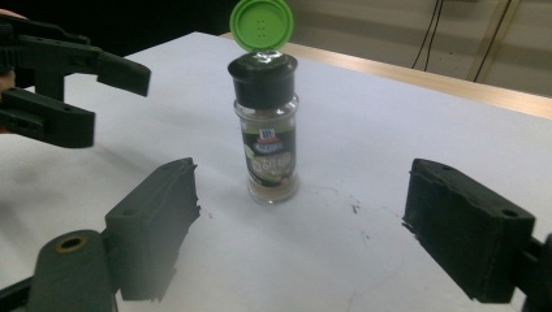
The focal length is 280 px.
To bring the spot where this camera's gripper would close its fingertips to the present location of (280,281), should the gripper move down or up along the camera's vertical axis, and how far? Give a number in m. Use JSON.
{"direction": "down", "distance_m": 0.069}

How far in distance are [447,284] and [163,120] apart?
0.296 meters

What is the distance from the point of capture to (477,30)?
1167 mm

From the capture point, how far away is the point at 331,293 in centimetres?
16.3

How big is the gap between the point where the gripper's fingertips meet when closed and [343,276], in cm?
9.4

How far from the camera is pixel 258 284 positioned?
0.554 ft

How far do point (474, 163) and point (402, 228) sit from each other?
107mm

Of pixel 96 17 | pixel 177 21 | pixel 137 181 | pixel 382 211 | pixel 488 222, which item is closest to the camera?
pixel 488 222

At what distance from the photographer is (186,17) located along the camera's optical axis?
923 mm

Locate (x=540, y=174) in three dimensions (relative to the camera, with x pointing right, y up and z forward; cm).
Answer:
(21.7, -1.6, 23.0)

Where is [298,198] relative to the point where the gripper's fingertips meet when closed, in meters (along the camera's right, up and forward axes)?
(0.009, -0.027, 0.108)

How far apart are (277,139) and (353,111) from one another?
16.4 centimetres

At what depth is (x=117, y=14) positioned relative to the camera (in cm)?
76.6

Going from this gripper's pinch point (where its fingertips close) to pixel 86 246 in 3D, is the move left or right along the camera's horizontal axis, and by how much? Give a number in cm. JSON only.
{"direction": "left", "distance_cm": 4.9}

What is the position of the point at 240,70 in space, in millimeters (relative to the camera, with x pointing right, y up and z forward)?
(-20, 48, 159)

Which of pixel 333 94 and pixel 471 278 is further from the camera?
pixel 333 94

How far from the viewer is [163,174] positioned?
0.085m

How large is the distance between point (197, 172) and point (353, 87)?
0.738 ft

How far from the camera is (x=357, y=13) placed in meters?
1.375

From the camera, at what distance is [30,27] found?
7.48 inches

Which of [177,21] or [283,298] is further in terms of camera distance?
[177,21]

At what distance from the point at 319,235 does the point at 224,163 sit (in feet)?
0.361

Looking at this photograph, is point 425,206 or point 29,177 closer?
point 425,206

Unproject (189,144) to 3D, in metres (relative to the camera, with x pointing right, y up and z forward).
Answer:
(-0.085, 0.011, 0.279)

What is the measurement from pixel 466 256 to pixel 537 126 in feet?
1.001

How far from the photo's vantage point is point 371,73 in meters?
0.446

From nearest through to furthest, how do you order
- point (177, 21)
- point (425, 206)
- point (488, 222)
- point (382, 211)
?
1. point (488, 222)
2. point (425, 206)
3. point (382, 211)
4. point (177, 21)
